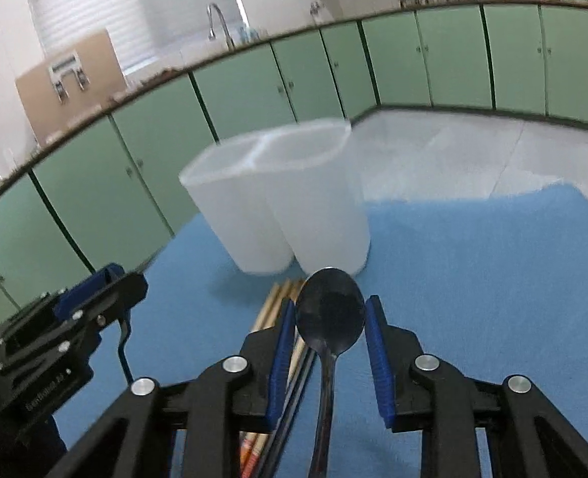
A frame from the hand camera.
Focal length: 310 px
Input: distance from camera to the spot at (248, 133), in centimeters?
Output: 158 centimeters
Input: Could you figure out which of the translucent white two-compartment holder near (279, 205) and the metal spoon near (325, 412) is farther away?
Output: The translucent white two-compartment holder
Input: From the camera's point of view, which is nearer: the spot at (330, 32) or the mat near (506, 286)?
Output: The mat near (506, 286)
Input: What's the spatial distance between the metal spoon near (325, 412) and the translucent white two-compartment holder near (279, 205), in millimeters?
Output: 160 millimeters
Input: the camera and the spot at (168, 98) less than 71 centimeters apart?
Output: Nope
